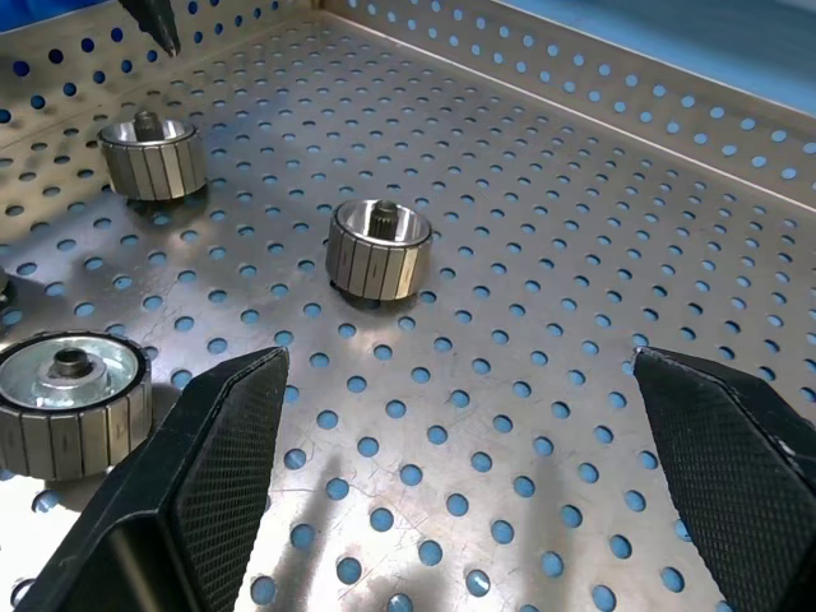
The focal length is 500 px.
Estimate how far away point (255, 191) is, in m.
0.22
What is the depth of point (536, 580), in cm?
13.4
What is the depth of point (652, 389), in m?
0.10
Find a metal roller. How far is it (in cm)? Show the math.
Location: (378, 254)
Edge pixels: (328, 244), (429, 255)
Apparent span = √((429 − 328)² + (255 − 244)²) = 102 px
True span ≈ 3.6 cm
Depth = focal length × true span / apparent span = 500 × 3.6 / 102 = 17.6 cm
